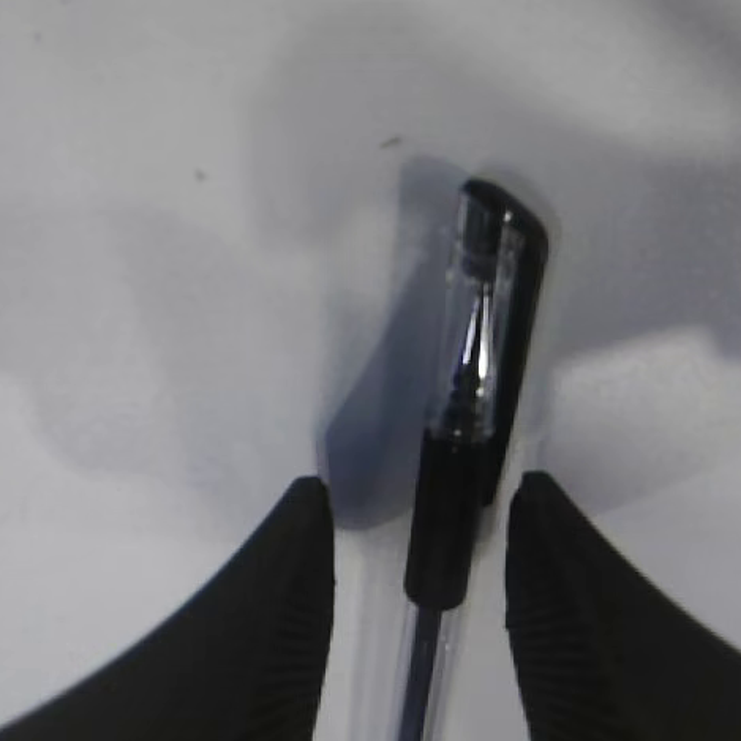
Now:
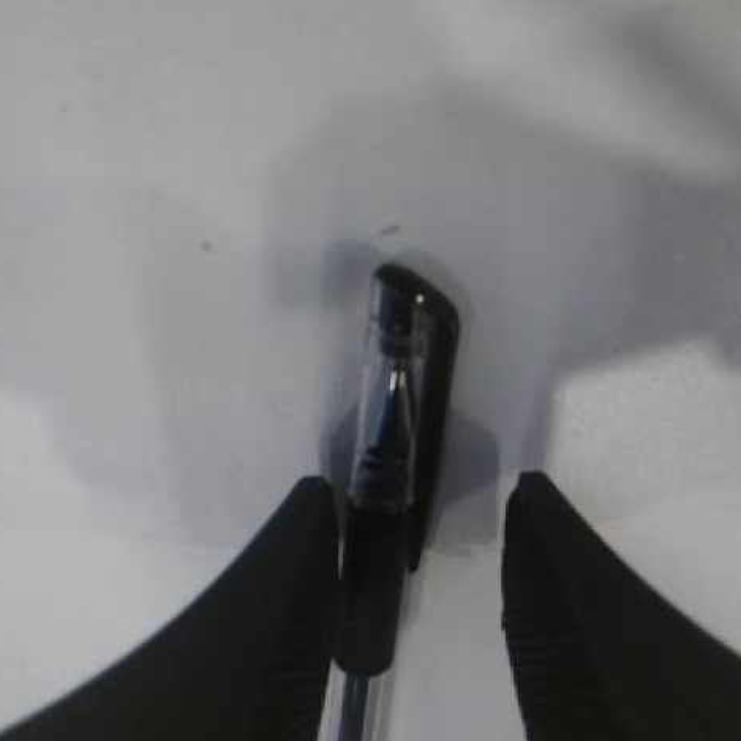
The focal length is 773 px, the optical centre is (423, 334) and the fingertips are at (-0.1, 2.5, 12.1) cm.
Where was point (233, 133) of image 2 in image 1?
[217, 49]
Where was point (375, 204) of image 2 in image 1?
[374, 116]
